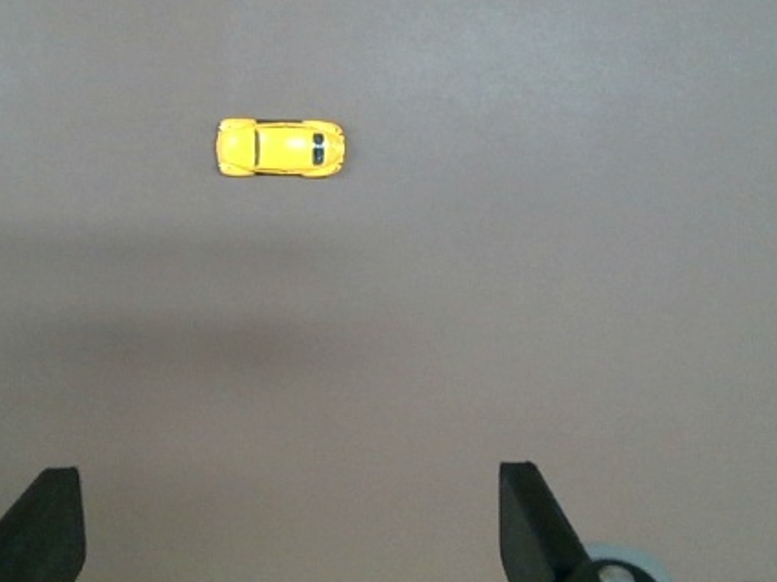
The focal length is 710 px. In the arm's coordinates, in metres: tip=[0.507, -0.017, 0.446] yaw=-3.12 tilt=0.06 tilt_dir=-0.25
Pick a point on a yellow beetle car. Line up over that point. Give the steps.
Yellow beetle car: pixel (281, 149)
Where the gripper would land: (353, 235)
Offset right in the image ~ -0.055 m
Offset up in the image ~ 0.073 m
Image right, in the arm's axes = (cos(yaw), sin(yaw)) = (cos(-3.12), sin(-3.12)) = (-1.000, -0.022)
Image up, in the arm's axes = (-sin(yaw), cos(yaw)) = (0.022, -1.000)
Move = offset right * image right + offset up * image up = -0.055 * (-1.000, -0.022) + 0.073 * (0.022, -1.000) = (0.057, -0.072) m
New position = tip + move = (0.507, -0.017) + (0.057, -0.072) = (0.564, -0.089) m
Length of the move = sqrt(0.057**2 + (-0.072)**2) = 0.092 m
Lined up already (within 0.02 m)? 0.092 >= 0.02, so no
